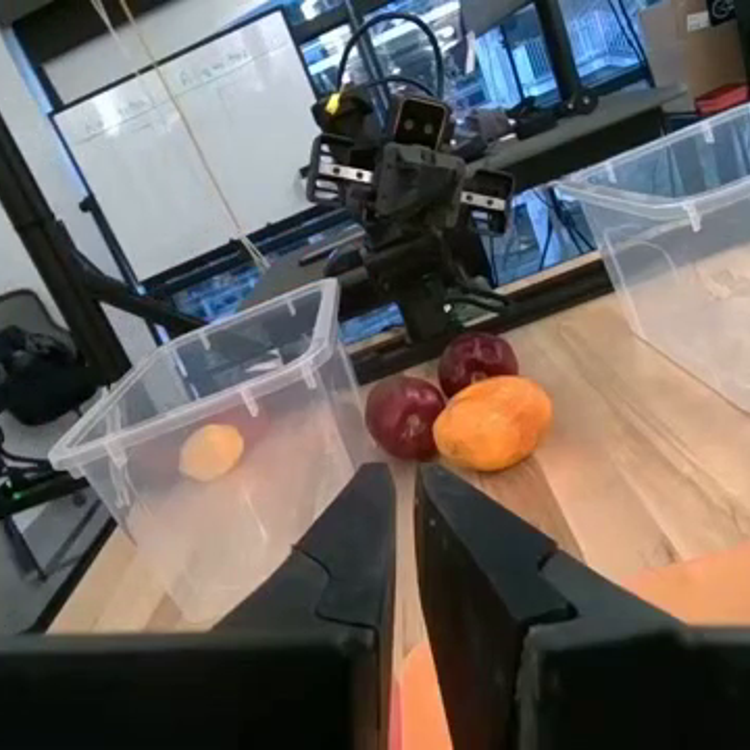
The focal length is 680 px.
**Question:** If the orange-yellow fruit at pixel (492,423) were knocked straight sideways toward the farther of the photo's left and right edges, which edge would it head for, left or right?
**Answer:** left

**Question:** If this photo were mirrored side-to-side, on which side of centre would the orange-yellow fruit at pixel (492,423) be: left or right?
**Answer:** left

